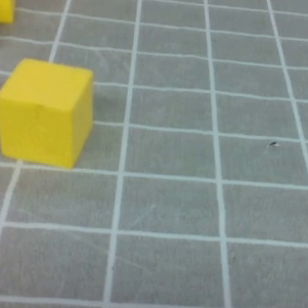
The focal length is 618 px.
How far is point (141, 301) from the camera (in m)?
0.246
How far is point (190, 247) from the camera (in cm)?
27.1
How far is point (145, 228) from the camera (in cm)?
27.6
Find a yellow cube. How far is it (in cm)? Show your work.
Position in the image: (45, 113)
Opposite edges: (35, 162), (53, 63)
Apparent size = sqrt((53 - 35)^2 + (162 - 63)^2) = 101 px
Physical size ≈ 4.9 cm
Distance from the camera = focal length * physical size / apparent size = 618 * 4.9 / 101 = 30.0 cm
